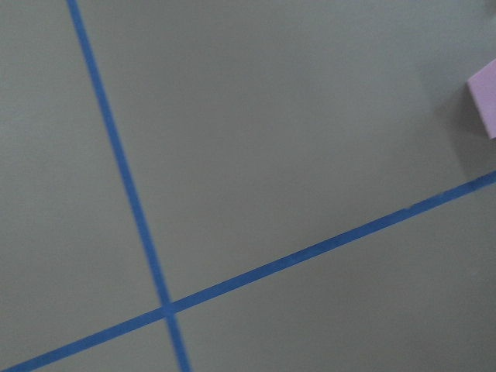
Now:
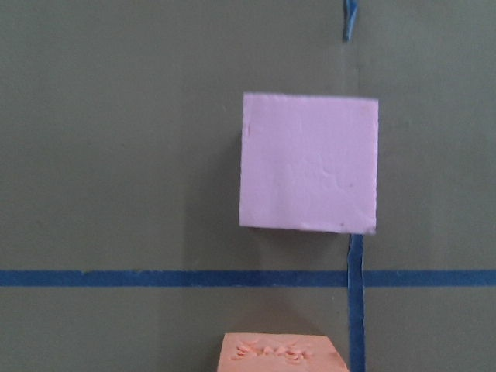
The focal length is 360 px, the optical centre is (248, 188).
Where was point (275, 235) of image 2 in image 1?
out of view
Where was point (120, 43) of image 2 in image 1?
[407, 45]
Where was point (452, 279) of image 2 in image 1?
out of view
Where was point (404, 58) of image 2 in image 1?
out of view
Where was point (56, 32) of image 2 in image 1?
[366, 53]
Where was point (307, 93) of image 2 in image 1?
out of view
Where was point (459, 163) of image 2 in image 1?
out of view
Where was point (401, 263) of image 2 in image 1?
out of view
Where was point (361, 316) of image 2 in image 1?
out of view
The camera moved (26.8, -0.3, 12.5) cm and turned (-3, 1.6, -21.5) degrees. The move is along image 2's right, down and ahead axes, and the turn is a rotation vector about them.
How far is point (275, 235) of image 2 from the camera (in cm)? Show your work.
In image 1: out of view, so can't triangulate
Estimated depth ≈ 21.6 cm
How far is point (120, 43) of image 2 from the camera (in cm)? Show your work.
In image 1: (407, 45)
Lens distortion: small
With the camera's turn undone = (407, 45) rotated by (3, -1.6, 21.5) degrees = (443, 93)
Shift in x = 443 - 120 = 323 px
Pixels from centre = 443 - 248 = 195 px
Depth = (focal length × move right - pixels from centre × move ahead) / shift = (360 × 26.8 - 195 × 12.5) / 323 = (9648 - 2437.5) / 323 = 7210.5 / 323 = 22.3 cm
